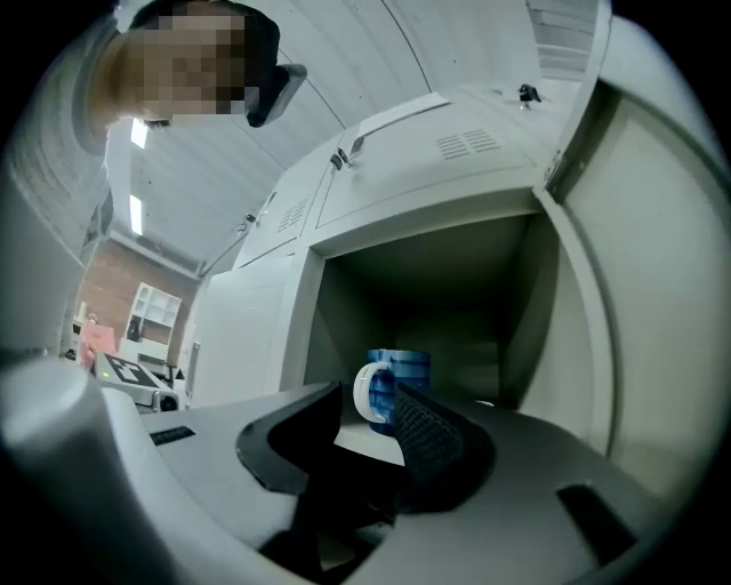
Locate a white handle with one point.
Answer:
(362,392)

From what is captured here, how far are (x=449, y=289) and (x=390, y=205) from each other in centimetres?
24.3

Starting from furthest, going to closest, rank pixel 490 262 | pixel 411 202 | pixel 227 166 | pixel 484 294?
pixel 227 166 → pixel 484 294 → pixel 490 262 → pixel 411 202

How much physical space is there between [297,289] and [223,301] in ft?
0.593

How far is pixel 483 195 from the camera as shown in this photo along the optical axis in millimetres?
118

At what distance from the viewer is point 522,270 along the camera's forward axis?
0.203m

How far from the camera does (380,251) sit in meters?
0.250

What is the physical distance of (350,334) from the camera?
12.11 inches

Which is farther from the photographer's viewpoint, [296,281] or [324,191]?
[324,191]

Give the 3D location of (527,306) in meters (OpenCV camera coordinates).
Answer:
(0.237, 0.016, 0.200)

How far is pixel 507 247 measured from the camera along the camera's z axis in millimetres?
197

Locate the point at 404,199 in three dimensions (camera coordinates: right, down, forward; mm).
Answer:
(39, -97, 158)

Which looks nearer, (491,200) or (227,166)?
(491,200)

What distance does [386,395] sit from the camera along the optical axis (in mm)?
167

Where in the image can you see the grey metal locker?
(571,296)

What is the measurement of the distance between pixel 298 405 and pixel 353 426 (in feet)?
0.490

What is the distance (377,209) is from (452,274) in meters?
0.187

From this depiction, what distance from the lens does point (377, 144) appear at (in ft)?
0.802

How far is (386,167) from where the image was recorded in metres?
0.198
